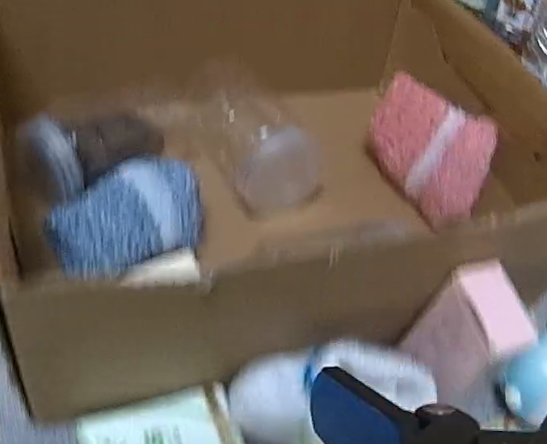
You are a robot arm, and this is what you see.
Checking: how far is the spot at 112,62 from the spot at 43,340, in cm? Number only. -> 22.5
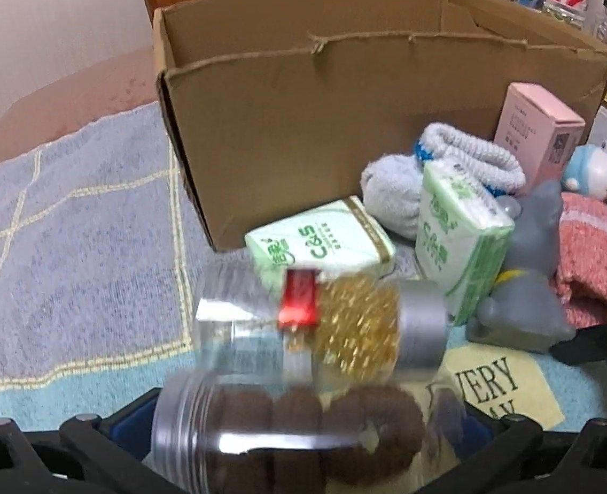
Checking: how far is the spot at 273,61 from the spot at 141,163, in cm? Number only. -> 18.9
